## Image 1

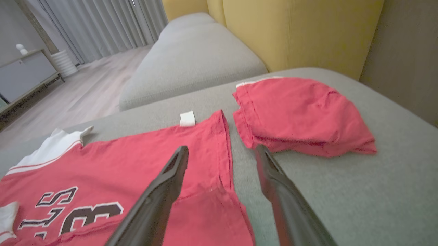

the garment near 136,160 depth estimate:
10 in
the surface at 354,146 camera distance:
8 in
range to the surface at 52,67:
88 in
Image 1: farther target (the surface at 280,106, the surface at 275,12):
The surface at 275,12
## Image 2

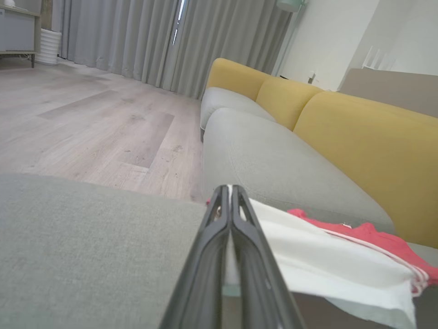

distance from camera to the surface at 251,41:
128 in
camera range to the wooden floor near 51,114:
55 in
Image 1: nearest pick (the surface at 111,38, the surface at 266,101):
The surface at 266,101
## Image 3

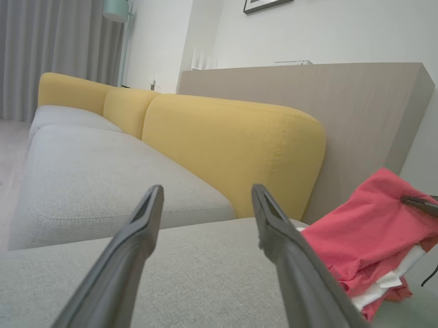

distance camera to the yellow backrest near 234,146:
32 in
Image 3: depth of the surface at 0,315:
6 in
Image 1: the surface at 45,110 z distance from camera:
66 in
